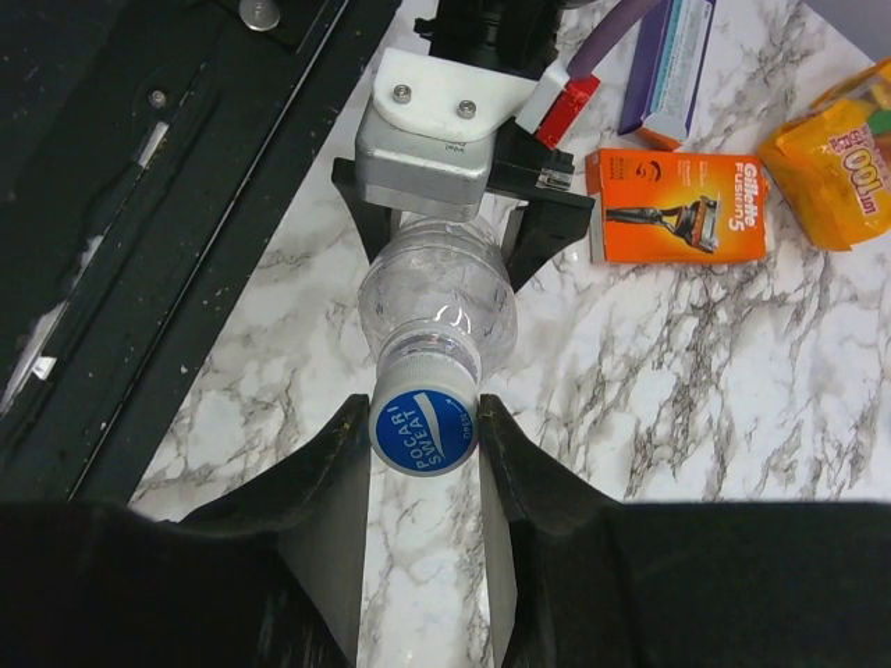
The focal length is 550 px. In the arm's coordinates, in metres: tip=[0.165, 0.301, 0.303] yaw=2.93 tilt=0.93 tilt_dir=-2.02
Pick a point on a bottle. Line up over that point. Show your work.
Bottle: at (437, 306)
Going straight down, the gripper lands at: (426, 409)
Gap right in the image ~ 0.012 m
Gap up in the image ~ 0.030 m
Image right, in the arm's axes = (cos(yaw), sin(yaw)) = (cos(2.93), sin(2.93)) = (-0.978, 0.210)
Image up, in the arm's axes = (-sin(yaw), cos(yaw)) = (-0.210, -0.978)
Move = gap right * image right + gap up * image up = 0.012 * (-0.978, 0.210) + 0.030 * (-0.210, -0.978) = (-0.018, -0.027) m
Goal = tip + move = (0.165, 0.301) + (-0.018, -0.027) = (0.147, 0.274) m
Distance to move = sqrt((-0.018)**2 + (-0.027)**2) = 0.032 m
Already lined up (within 0.02 m)? 0.032 >= 0.02, so no
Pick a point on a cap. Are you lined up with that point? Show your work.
Cap: at (422, 425)
Going straight down, the gripper lands at: (426, 409)
Gap right in the image ~ -0.006 m
Gap up in the image ~ -0.002 m
Image right, in the arm's axes = (cos(yaw), sin(yaw)) = (cos(2.93), sin(2.93)) = (-0.978, 0.210)
Image up, in the arm's axes = (-sin(yaw), cos(yaw)) = (-0.210, -0.978)
Move = gap right * image right + gap up * image up = -0.006 * (-0.978, 0.210) + (-0.002) * (-0.210, -0.978) = (0.006, 0.001) m
Goal = tip + move = (0.165, 0.301) + (0.006, 0.001) = (0.171, 0.302) m
Distance to move = sqrt(0.006**2 + 0.001**2) = 0.006 m
Lined up (within 0.02 m)? 0.006 < 0.02, so yes
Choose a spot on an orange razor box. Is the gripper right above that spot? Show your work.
Orange razor box: at (670, 208)
Going straight down, the gripper lands at: (426, 409)
Gap right in the image ~ 0.299 m
Gap up in the image ~ 0.139 m
Image right, in the arm's axes = (cos(yaw), sin(yaw)) = (cos(2.93), sin(2.93)) = (-0.978, 0.210)
Image up, in the arm's axes = (-sin(yaw), cos(yaw)) = (-0.210, -0.978)
Move = gap right * image right + gap up * image up = 0.299 * (-0.978, 0.210) + 0.139 * (-0.210, -0.978) = (-0.322, -0.073) m
Goal = tip + move = (0.165, 0.301) + (-0.322, -0.073) = (-0.157, 0.228) m
Distance to move = sqrt((-0.322)**2 + (-0.073)**2) = 0.330 m
Lined up (within 0.02 m)? 0.330 >= 0.02, so no
